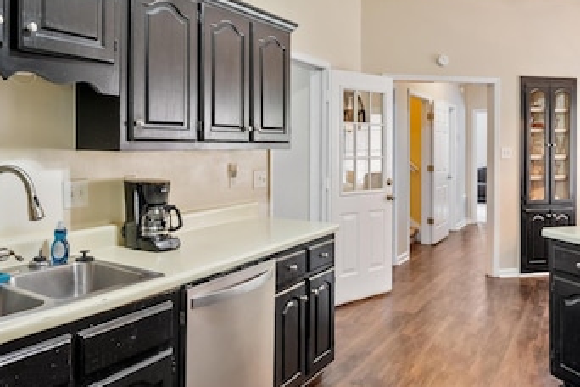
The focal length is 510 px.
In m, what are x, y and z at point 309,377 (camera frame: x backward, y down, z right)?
(-2.94, 1.01, 0.11)

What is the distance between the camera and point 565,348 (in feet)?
9.58

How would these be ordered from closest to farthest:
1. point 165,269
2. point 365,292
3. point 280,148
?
point 165,269
point 280,148
point 365,292

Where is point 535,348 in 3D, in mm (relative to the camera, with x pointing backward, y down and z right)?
(-3675, 1066, 1698)

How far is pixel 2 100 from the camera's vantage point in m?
1.99

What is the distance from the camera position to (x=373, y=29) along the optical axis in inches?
197

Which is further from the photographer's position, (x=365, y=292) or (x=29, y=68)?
(x=365, y=292)

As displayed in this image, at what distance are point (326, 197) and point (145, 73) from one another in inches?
93.0

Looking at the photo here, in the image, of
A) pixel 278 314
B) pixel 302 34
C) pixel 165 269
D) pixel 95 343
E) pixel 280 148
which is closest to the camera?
pixel 95 343

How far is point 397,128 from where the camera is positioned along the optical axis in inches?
230

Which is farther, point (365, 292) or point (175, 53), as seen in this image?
point (365, 292)

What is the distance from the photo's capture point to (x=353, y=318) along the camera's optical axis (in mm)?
4255

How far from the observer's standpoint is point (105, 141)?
7.12 ft

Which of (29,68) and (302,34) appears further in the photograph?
(302,34)

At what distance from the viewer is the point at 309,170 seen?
4.31 metres

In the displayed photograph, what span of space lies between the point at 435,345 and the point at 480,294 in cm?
148

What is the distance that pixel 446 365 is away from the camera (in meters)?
3.38

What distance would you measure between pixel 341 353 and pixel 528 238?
3.06 m

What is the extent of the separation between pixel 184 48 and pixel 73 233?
99cm

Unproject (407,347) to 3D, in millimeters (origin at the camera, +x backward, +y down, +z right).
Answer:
(-3685, 1061, 819)

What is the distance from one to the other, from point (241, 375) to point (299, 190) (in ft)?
7.29

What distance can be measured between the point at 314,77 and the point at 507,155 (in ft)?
8.33

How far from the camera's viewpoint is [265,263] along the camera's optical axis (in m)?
2.46
